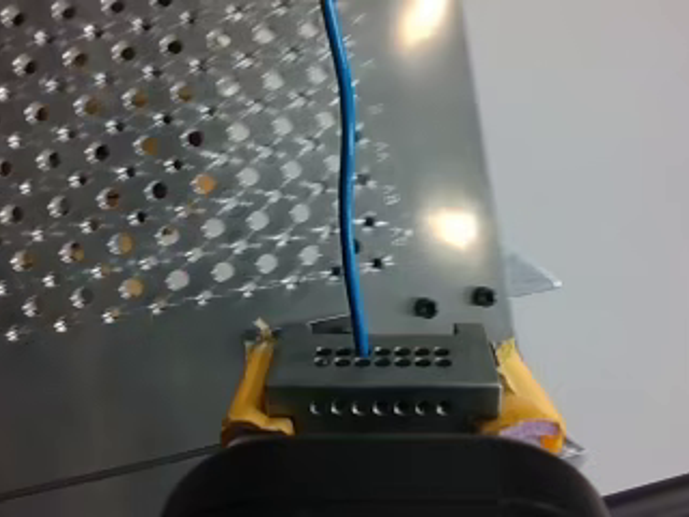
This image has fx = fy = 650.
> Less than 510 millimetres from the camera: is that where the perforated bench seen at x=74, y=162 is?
Yes.
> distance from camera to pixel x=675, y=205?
Somewhere near 34.7 centimetres.
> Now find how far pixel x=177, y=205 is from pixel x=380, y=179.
roughly 9.2 centimetres
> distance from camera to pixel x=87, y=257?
It's 28.6 centimetres away.
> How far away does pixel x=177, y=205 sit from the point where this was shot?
Depth: 29.0 centimetres.
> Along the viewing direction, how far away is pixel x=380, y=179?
It's roughly 30.2 centimetres from the lens.
